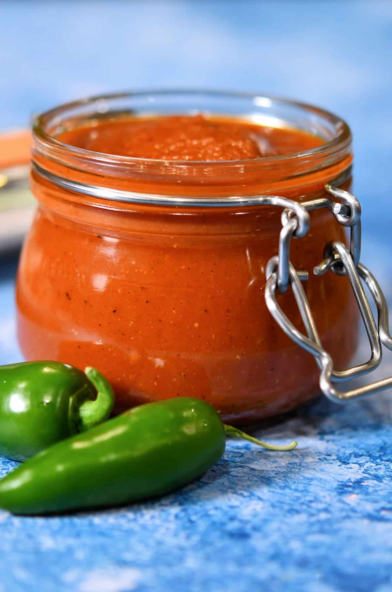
**Tell me if the glass jar at (180, 260) would slide into a 3 inches opening without touching the sides. (yes/no)**
No.

**Give me the longest visible dimension of the glass jar neck at (191, 172). Answer in inches. Round it.**
4 inches.

**Find the depth of the glass jar neck at (191, 172). Answer in inches. Round it.**
13 inches.

